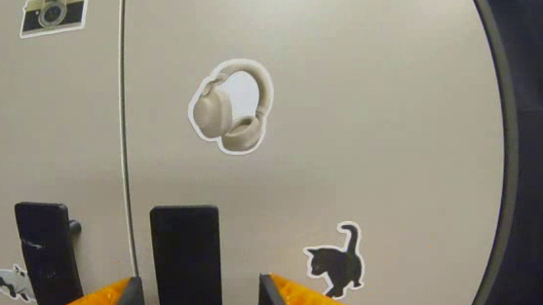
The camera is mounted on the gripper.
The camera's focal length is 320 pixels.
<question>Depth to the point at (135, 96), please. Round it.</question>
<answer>about 8in</answer>
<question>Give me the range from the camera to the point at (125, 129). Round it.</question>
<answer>about 8in</answer>
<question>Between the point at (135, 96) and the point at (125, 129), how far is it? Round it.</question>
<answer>about 1in</answer>
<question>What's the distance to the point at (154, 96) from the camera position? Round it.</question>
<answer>about 8in</answer>
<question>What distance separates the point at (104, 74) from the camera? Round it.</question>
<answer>about 8in</answer>
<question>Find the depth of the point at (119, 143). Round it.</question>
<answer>about 8in</answer>
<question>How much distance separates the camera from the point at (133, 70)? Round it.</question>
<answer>about 8in</answer>
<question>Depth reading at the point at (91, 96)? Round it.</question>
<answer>about 8in</answer>
